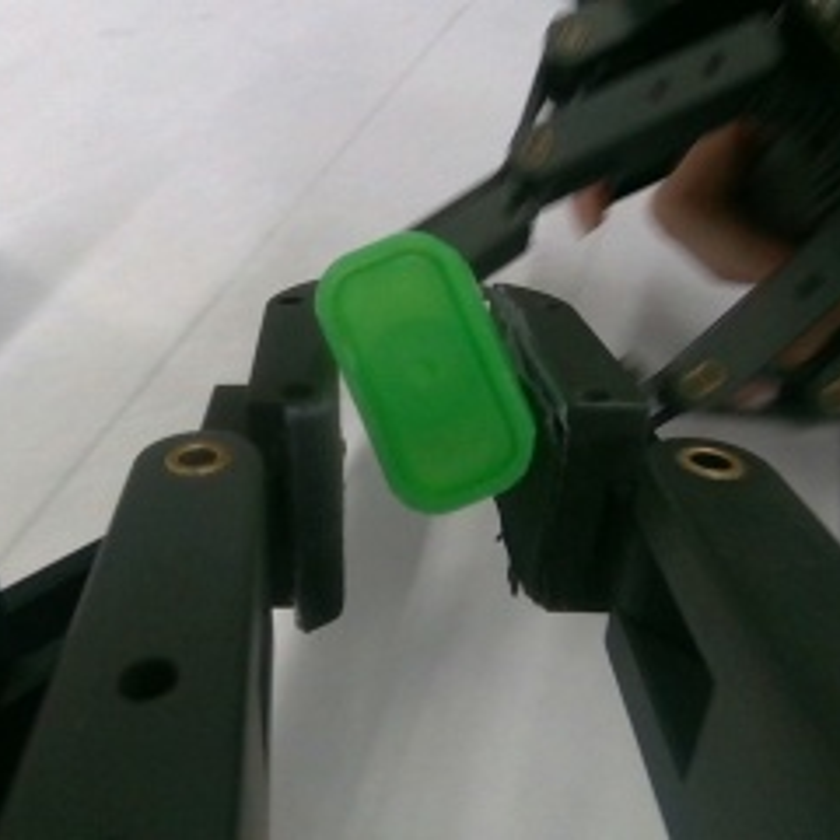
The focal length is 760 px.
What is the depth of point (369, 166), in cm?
25.9
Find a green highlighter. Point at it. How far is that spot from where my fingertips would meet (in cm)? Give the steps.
Where the fingertips would meet: pixel (394, 387), depth ≈ 10.8 cm
Green highlighter: pixel (404, 316), depth ≈ 8.5 cm
Forward = object depth - fingertip depth = 8.5 - 10.8 = -2.3 cm
Right of the fingertips ≈ 0.0 cm
Down from the fingertips ≈ -0.7 cm
Total distance = √(forward² + right² + down²) = √((-2.3)² + 0.0² + (-0.7)²) = 2.4 cm
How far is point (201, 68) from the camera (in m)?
0.258
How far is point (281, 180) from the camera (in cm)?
24.1
